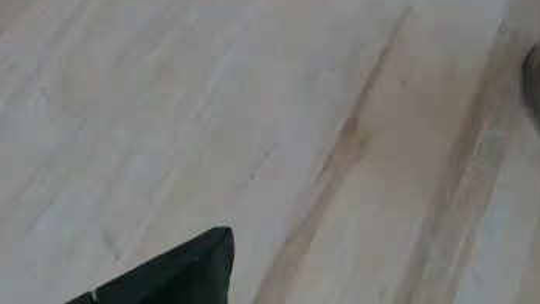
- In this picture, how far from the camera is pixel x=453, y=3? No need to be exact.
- About 24cm.
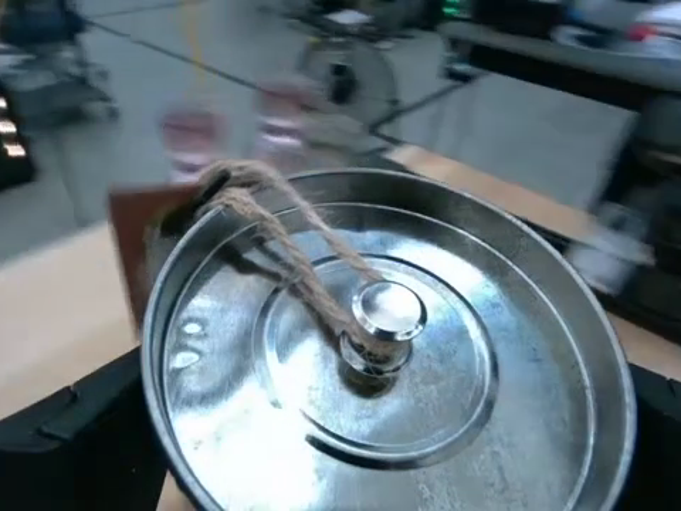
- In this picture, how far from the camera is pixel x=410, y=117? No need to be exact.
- About 306cm.
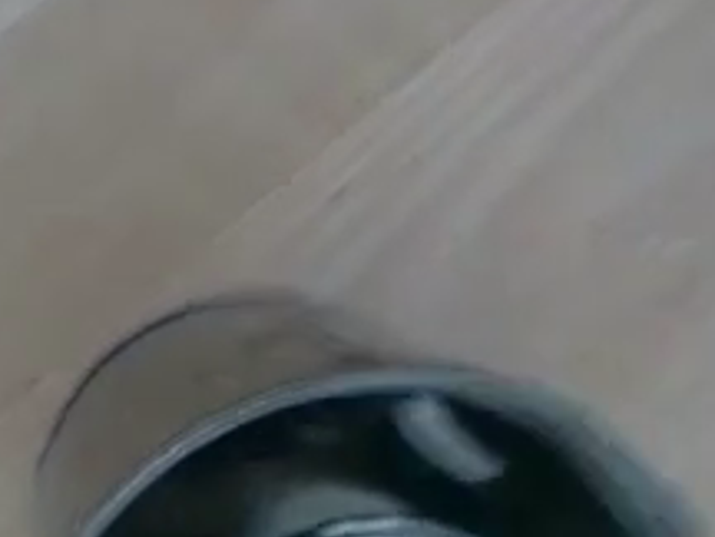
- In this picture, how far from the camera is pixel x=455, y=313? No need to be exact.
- About 19cm.
